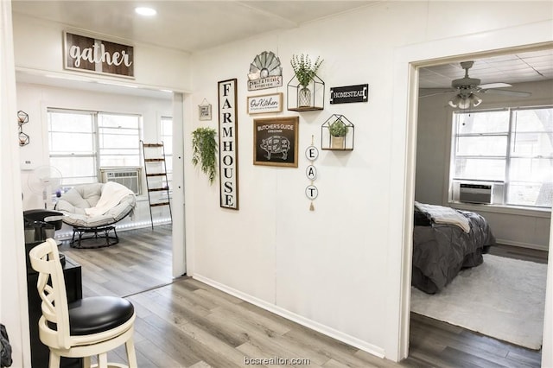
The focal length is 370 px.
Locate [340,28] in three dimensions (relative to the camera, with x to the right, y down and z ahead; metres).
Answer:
(0.48, -1.18, 2.85)

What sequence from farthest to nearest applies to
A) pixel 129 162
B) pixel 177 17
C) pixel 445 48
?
pixel 129 162, pixel 177 17, pixel 445 48

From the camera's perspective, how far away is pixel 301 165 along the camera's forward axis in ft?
10.4

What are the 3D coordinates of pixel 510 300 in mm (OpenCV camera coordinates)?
(2326, 1157, 3730)

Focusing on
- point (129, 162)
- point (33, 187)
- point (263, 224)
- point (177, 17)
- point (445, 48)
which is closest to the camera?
point (445, 48)

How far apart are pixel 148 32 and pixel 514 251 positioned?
18.9 ft

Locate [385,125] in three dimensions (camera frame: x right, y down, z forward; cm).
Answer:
(77, -41, 263)

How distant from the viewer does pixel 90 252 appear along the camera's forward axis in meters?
5.48

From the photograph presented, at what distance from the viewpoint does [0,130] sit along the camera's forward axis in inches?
67.5

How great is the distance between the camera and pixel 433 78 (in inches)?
218

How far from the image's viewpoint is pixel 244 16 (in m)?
2.91

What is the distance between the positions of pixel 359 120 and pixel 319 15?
0.88 metres

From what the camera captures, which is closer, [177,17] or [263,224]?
[177,17]

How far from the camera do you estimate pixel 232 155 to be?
12.4ft

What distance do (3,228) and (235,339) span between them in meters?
1.86

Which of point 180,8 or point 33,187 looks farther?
point 33,187

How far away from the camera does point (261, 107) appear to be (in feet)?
11.3

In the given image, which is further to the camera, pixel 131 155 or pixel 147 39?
pixel 131 155

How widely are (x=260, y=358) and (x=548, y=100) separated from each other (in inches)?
225

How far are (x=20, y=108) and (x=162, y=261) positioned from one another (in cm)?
328

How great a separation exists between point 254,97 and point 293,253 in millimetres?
1480

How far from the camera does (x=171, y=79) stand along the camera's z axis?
398cm

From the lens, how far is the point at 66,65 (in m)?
3.20
